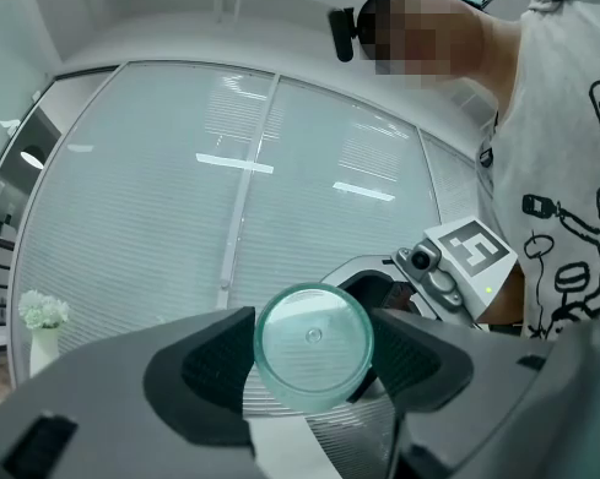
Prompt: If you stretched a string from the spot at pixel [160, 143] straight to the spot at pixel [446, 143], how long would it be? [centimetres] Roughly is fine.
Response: About 199 centimetres

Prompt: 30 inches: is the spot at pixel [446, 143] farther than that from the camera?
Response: Yes

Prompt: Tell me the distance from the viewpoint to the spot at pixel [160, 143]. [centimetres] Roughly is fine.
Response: About 63 centimetres

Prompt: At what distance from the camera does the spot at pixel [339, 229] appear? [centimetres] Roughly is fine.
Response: About 75 centimetres

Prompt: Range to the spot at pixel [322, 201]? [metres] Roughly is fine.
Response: About 0.76 metres

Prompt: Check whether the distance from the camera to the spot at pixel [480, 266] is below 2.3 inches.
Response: No

